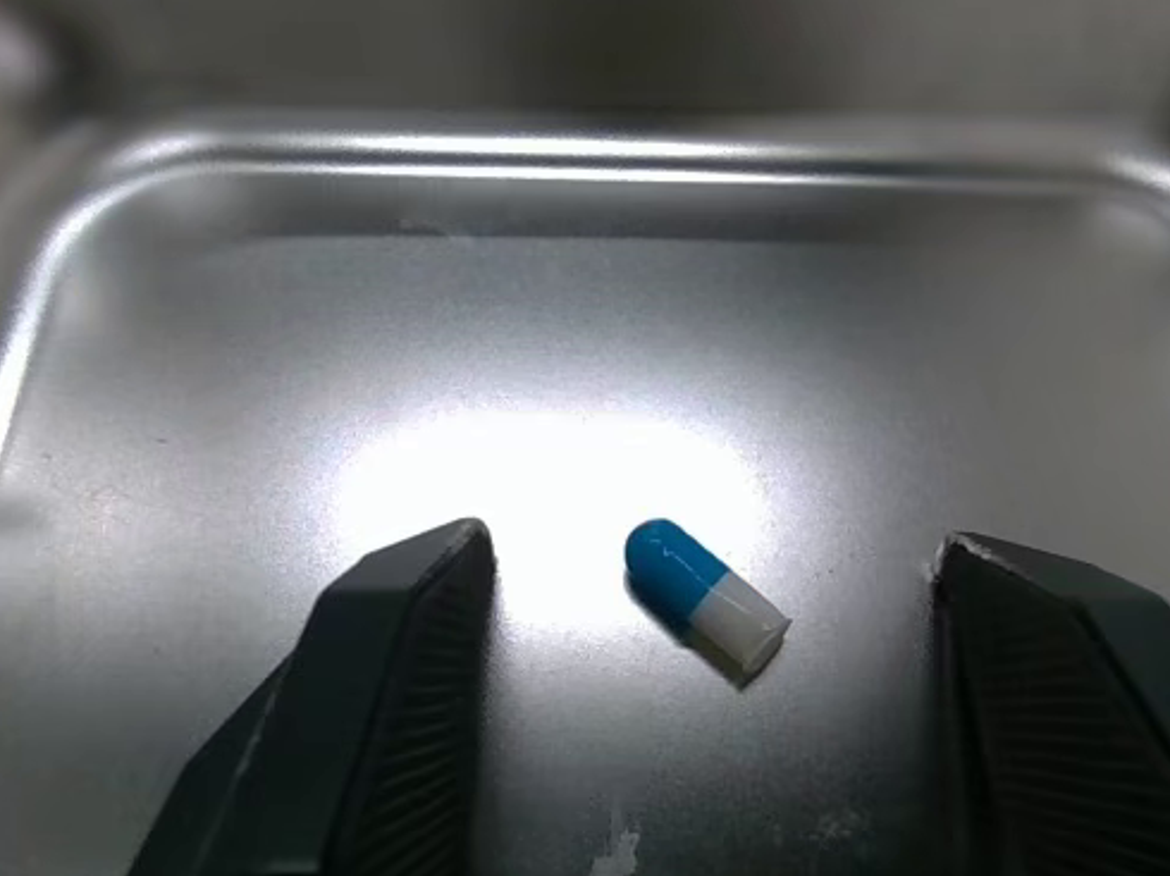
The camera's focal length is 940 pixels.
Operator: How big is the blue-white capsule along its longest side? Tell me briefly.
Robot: Roughly 0.8 inches.
